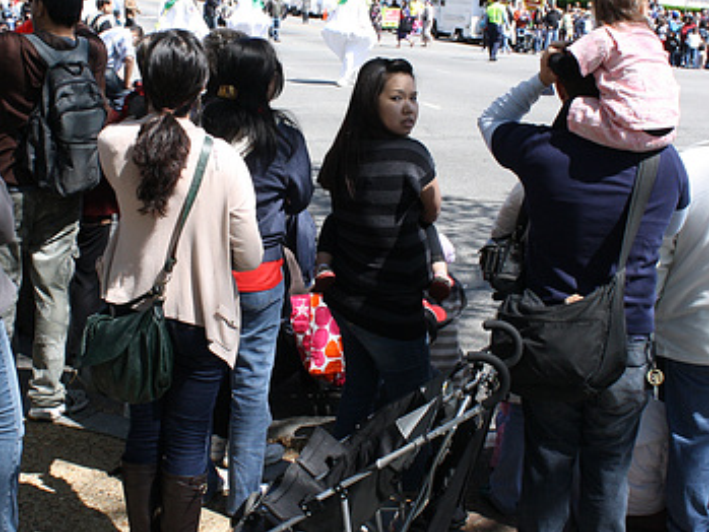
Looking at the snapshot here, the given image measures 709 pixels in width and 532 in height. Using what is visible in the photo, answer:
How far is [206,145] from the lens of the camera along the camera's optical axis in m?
3.52

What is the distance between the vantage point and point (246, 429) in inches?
162

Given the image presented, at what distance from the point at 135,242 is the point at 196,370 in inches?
19.5

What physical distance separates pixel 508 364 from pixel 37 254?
264 cm

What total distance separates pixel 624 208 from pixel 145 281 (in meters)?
1.65

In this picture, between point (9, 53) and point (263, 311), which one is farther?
point (9, 53)

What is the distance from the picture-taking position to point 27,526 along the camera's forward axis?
13.7ft

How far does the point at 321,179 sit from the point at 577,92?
1.08m

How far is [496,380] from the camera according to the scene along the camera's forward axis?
11.7 ft

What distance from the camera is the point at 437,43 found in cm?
4111

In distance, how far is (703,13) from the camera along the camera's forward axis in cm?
3984

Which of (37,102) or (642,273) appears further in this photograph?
(37,102)

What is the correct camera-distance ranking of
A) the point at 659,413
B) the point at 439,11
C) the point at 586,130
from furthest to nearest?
1. the point at 439,11
2. the point at 659,413
3. the point at 586,130

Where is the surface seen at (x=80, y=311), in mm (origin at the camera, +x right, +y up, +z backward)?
(-1518, -254, -5689)

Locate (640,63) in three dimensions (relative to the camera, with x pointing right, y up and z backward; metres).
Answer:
(0.94, 0.66, -3.44)

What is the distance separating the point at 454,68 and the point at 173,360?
80.0 ft

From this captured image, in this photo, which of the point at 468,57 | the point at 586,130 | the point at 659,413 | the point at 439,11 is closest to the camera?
the point at 586,130

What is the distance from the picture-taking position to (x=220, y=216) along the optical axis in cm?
357

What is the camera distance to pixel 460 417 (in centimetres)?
347

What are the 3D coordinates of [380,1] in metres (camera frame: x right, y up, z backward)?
(1.30, 13.15, -51.19)

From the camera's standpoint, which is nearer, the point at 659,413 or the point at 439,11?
the point at 659,413

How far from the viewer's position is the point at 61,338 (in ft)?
17.2

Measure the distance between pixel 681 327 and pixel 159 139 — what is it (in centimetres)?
217
